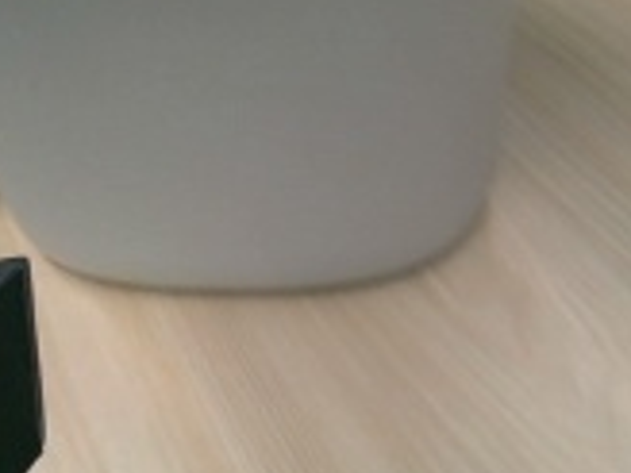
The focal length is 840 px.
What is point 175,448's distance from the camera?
25.0cm

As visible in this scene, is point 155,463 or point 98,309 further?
point 98,309

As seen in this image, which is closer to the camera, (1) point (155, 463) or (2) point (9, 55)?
(2) point (9, 55)

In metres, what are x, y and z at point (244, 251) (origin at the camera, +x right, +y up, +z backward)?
(-0.023, -0.005, -0.272)

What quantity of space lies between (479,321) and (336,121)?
85 mm

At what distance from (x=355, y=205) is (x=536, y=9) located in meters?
0.190

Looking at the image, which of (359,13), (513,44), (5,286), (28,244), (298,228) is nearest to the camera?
(5,286)

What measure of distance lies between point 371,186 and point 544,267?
7.3 cm

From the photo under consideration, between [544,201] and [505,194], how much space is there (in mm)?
15

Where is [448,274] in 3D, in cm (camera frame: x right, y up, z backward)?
(4.6, -1.3, -28.8)

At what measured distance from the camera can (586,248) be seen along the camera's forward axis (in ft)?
0.955

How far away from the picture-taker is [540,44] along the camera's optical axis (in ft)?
1.230

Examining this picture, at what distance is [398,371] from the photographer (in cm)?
26.2

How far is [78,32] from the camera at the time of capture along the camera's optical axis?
210mm

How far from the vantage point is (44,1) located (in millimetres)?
202

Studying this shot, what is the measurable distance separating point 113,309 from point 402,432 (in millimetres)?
107

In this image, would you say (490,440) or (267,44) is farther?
(490,440)

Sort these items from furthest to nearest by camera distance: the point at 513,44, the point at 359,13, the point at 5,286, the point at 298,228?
the point at 513,44
the point at 298,228
the point at 359,13
the point at 5,286

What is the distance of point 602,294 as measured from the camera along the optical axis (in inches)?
10.89

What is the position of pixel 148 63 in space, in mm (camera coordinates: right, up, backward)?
(-43, 44, -216)

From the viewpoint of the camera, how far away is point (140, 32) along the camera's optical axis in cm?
20.9

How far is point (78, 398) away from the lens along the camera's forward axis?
0.264 metres
